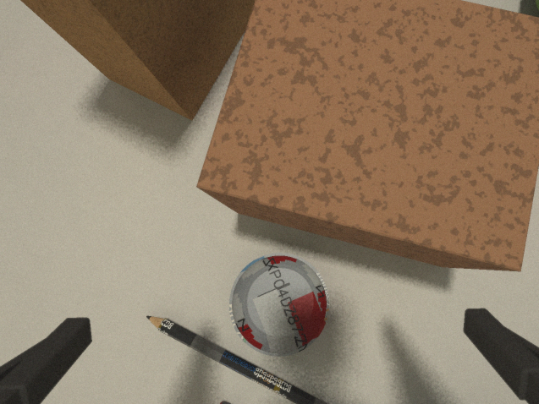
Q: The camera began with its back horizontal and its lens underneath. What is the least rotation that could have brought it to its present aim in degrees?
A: 10°
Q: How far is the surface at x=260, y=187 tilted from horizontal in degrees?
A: 0°
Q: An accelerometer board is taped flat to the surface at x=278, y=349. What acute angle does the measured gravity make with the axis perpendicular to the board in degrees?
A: 55°
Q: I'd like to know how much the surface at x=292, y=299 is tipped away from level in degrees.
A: 0°
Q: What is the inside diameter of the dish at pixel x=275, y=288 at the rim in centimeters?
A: 6 centimeters
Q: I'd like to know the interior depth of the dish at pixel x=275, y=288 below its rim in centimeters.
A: 1 centimeter
